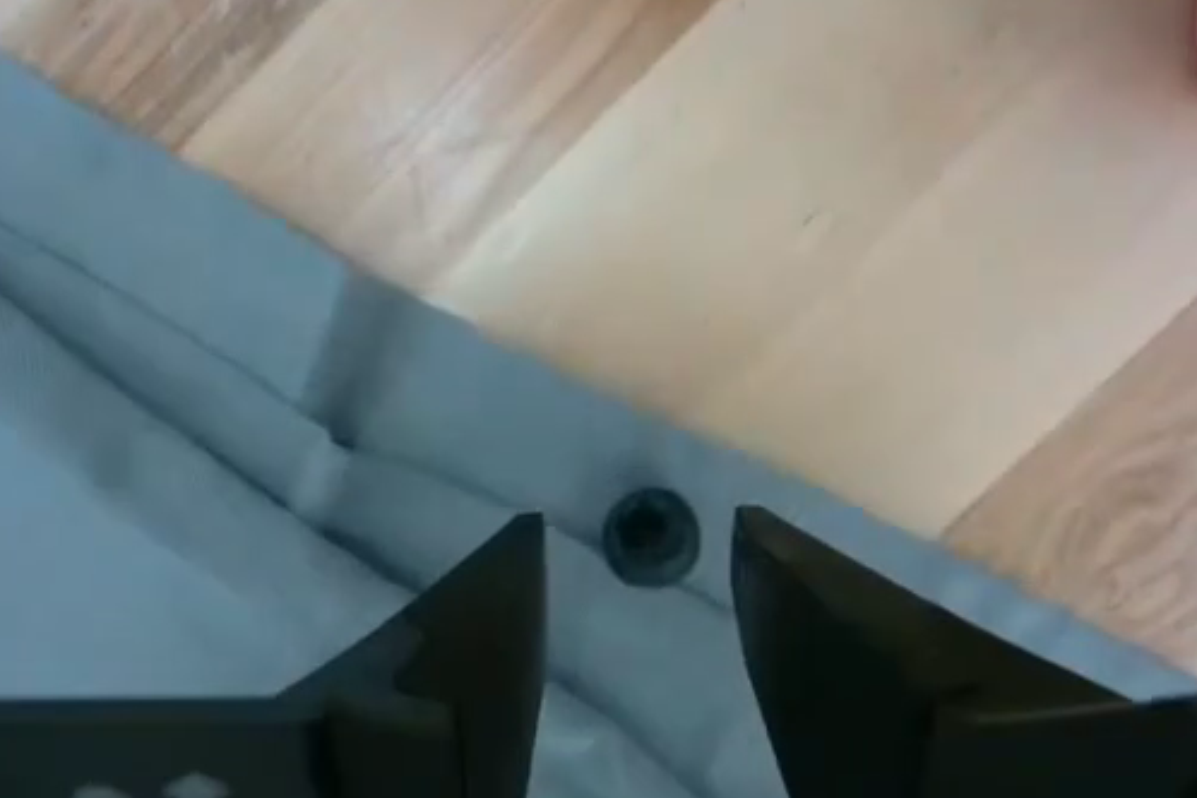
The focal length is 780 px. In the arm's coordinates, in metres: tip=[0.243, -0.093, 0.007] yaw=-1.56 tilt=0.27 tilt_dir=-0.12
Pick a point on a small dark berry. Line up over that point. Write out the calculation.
Small dark berry: pixel (647, 534)
Going straight down, the gripper lands at: (624, 521)
Gap right in the picture ≈ 0.004 m
Gap up in the picture ≈ -0.002 m
Picture right, in the arm's axes = (cos(yaw), sin(yaw)) = (cos(-1.56), sin(-1.56)) = (0.011, -1.000)
Picture up, in the arm's axes = (-sin(yaw), cos(yaw)) = (1.000, 0.011)
Move = gap right × picture right + gap up × picture up = 0.004 × (0.011, -1.000) + (-0.002) × (1.000, 0.011) = (-0.002, -0.004) m
Goal = tip + move = (0.243, -0.093) + (-0.002, -0.004) = (0.241, -0.097) m
Length of the move = √((-0.002)² + (-0.004)²) = 0.004 m
Lined up already (within 0.02 m)? 0.004 < 0.02, so yes
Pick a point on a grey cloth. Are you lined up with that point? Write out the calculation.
Grey cloth: pixel (78, 501)
Going straight down, the gripper lands at: (624, 521)
Gap right in the picture ≈ -0.086 m
Gap up in the picture ≈ 0.005 m
Picture right, in the arm's axes = (cos(yaw), sin(yaw)) = (cos(-1.56), sin(-1.56)) = (0.011, -1.000)
Picture up, in the arm's axes = (-sin(yaw), cos(yaw)) = (1.000, 0.011)
Move = gap right × picture right + gap up × picture up = -0.086 × (0.011, -1.000) + 0.005 × (1.000, 0.011) = (0.004, 0.086) m
Goal = tip + move = (0.243, -0.093) + (0.004, 0.086) = (0.247, -0.007) m
Length of the move = √(0.004² + 0.086²) = 0.086 m
Lined up (within 0.02 m)? 0.086 ≥ 0.02, so no
